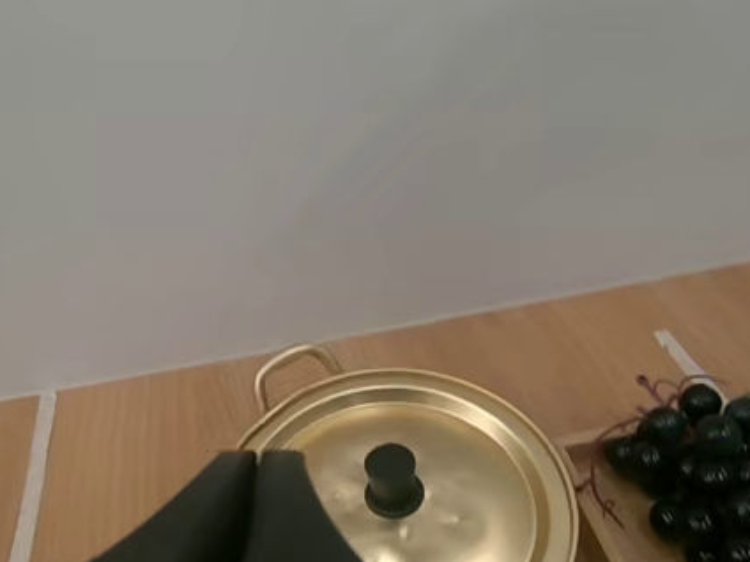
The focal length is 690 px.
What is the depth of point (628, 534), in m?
0.372
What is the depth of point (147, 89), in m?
0.386
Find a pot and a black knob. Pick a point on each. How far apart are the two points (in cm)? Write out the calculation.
Pot: at (446, 488), depth ~ 32.7 cm
Black knob: at (395, 492), depth ~ 30.8 cm
Offset across the image ~ 2.6 cm
Depth offset = 32.7 - 30.8 = 1.9 cm
Distance = sqrt(offset across the image**2 + depth offset**2) = sqrt(2.6**2 + 1.9**2) = 3.2 cm
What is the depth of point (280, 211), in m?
0.452
